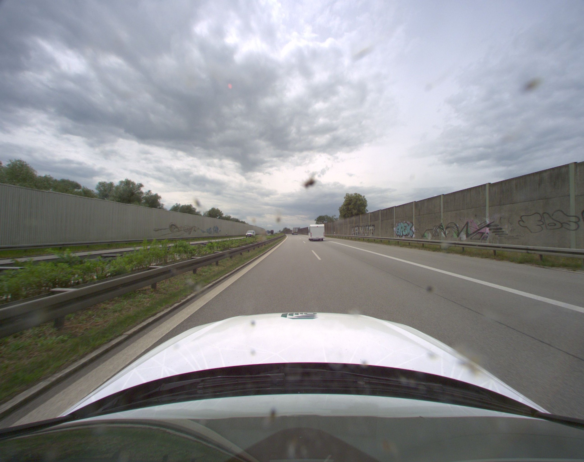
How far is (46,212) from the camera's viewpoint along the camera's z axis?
16616mm

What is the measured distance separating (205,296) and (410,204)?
2235 cm

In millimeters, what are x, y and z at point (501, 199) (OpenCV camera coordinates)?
(11951, -1711, 12719)

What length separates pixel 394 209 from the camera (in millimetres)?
25546

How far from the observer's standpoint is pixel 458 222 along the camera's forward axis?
52.2ft

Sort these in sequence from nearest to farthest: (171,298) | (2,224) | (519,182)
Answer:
1. (171,298)
2. (519,182)
3. (2,224)

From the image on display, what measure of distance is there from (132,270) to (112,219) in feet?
74.6

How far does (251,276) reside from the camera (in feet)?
25.1

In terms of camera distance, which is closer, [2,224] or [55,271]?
[55,271]

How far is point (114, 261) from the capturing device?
4929 mm

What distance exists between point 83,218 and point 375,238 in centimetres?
2912

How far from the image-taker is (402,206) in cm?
2381

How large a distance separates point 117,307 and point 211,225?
46324 millimetres

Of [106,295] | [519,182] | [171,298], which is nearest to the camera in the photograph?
[106,295]

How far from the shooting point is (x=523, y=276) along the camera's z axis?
22.2 feet

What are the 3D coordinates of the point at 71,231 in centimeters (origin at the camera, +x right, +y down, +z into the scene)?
(-1890, 14, 1836)

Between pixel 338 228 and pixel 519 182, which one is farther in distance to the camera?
pixel 338 228

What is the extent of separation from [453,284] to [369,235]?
28.3m

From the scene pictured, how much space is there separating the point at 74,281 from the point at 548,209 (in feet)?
56.7

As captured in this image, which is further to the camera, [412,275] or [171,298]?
[412,275]

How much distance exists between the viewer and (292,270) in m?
8.57

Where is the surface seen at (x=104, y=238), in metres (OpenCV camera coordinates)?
(-18.89, 0.83, 21.56)

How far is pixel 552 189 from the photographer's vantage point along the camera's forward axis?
33.5ft
